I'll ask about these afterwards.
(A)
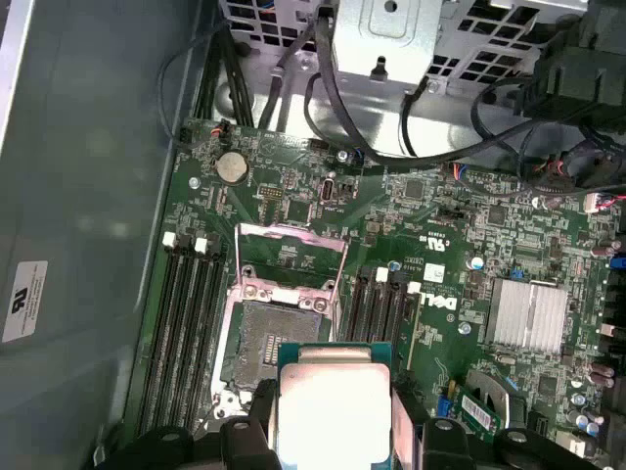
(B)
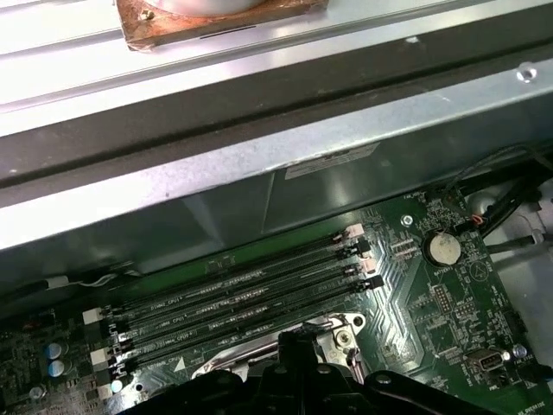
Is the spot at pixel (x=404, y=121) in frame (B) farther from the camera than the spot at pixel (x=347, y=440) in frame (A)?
no
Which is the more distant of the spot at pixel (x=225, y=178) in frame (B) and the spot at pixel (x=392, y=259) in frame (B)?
spot at pixel (x=392, y=259) in frame (B)
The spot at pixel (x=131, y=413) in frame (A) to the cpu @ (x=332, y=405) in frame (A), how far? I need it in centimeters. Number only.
17.1
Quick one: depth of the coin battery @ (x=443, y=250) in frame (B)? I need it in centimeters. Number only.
21.0
